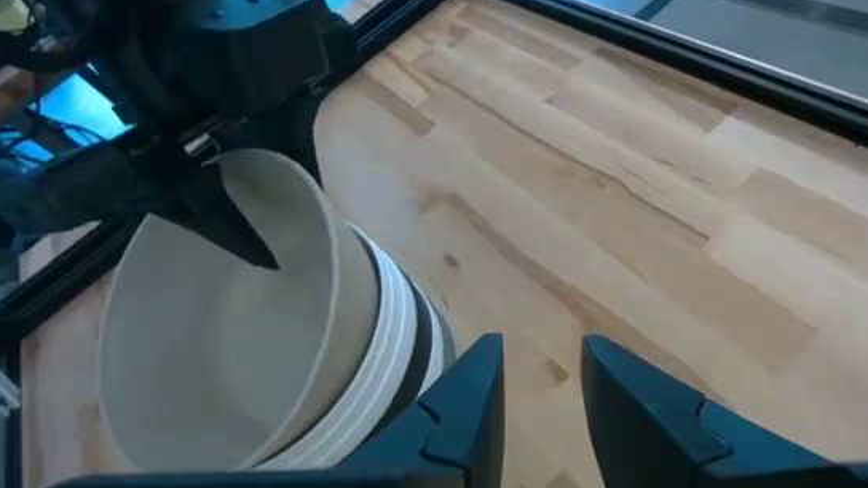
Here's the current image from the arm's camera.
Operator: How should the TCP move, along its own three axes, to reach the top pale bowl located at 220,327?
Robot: 17.4 centimeters to the left, then 8.0 centimeters down, then 17.0 centimeters forward
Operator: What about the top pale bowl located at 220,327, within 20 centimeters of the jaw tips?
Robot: no
